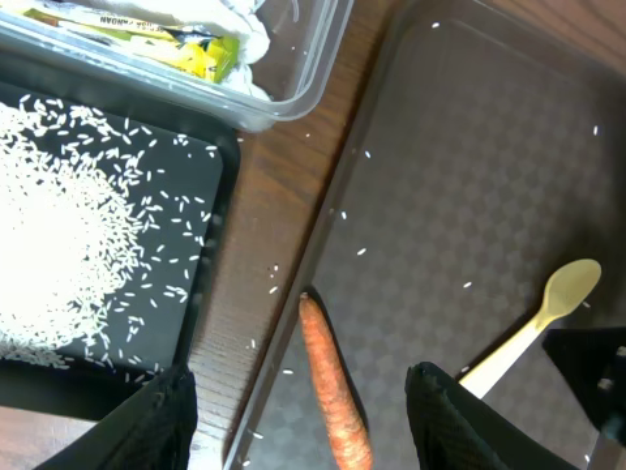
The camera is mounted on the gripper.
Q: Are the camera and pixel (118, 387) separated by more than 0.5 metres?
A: nope
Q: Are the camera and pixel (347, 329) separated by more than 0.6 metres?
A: nope
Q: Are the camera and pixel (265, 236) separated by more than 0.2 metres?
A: yep
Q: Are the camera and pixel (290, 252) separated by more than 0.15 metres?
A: yep
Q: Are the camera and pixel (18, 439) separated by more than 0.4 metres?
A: nope
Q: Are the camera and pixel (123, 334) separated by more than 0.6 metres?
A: nope
